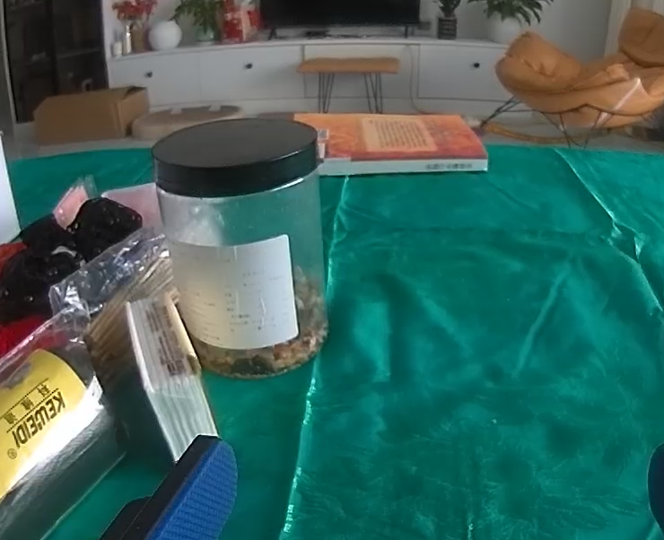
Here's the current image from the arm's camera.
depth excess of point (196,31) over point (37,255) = 289.0 centimetres
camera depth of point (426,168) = 58.1 centimetres
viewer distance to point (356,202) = 52.3 centimetres
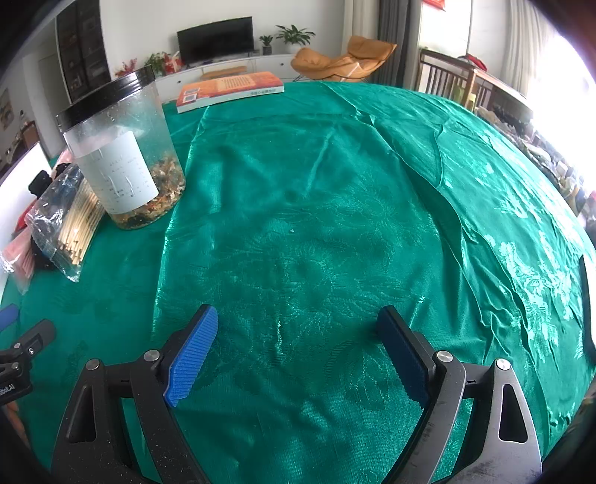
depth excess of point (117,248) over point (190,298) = 2.5 centimetres
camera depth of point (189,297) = 13.2 centimetres
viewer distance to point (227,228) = 16.6 centimetres
